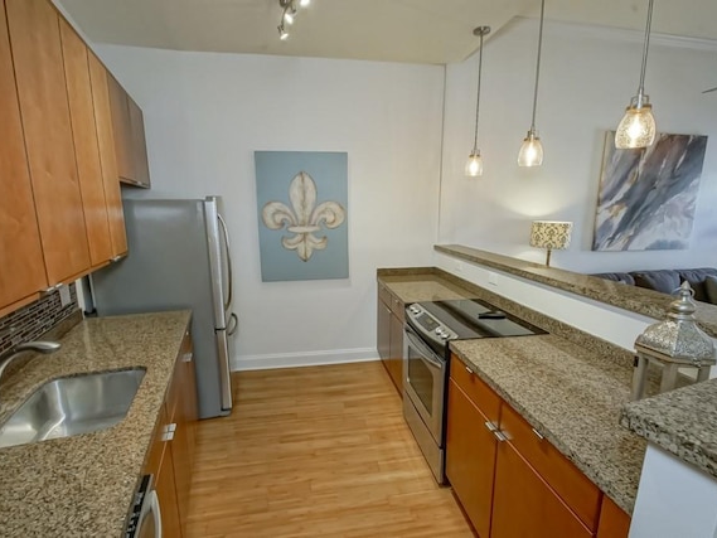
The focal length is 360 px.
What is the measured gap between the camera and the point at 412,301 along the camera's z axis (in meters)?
2.59

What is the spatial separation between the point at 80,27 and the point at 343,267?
2.59 metres

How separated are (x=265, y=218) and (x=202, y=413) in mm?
1654

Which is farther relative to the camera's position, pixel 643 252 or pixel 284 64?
pixel 643 252

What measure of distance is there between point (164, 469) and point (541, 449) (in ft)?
4.48

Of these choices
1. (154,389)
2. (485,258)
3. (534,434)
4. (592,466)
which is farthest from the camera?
(485,258)

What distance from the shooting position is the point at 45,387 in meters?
1.50

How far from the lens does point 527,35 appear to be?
309 centimetres

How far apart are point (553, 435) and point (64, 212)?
1.89 metres

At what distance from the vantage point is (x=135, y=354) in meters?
1.76

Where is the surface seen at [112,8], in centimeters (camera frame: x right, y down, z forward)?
(-152, -162, 225)

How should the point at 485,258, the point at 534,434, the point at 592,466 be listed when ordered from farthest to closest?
1. the point at 485,258
2. the point at 534,434
3. the point at 592,466

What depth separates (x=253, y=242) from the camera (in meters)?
3.26

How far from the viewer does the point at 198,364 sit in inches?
102

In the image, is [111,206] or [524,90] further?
[524,90]

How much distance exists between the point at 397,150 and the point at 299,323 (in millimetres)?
1893

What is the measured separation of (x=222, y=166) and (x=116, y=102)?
96 centimetres

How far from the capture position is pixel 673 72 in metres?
3.55

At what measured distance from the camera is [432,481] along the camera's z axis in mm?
2083

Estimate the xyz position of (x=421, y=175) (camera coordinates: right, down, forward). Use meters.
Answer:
(0.61, -0.90, 3.41)

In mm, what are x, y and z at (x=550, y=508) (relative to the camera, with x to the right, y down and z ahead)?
(617, 769, 1125)

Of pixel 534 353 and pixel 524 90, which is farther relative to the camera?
pixel 524 90

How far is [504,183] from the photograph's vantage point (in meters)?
3.39
